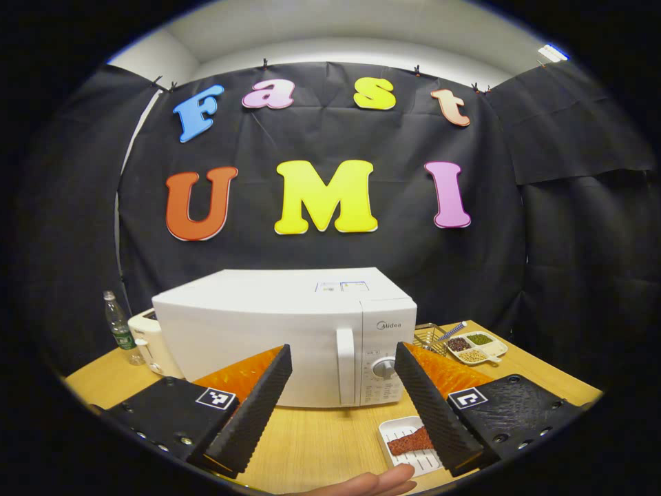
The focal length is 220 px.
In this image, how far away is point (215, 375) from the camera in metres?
0.088

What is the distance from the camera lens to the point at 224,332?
0.816 ft

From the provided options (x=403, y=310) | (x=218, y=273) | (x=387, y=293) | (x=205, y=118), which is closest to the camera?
(x=403, y=310)

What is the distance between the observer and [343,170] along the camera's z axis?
27.72 inches

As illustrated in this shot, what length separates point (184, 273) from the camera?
0.662 meters

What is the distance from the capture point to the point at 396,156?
2.314 feet

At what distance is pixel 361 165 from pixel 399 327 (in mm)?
632

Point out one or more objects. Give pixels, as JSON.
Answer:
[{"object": "table", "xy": [321, 441]}]

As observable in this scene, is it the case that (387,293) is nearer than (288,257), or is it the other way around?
(387,293)

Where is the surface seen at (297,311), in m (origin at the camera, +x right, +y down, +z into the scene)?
(-0.039, 0.084, 0.248)

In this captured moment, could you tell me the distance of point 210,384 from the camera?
7.8 centimetres

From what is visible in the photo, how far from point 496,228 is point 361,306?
758mm

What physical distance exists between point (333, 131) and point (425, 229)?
20.31 inches

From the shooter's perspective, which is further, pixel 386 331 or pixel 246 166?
pixel 246 166

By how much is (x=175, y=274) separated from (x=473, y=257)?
3.603 ft

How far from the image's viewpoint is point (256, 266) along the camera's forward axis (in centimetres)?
69.3

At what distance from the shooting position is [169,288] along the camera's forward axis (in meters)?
0.653

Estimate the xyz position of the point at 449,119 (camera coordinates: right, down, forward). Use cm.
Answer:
(50.1, -64.1, 69.8)
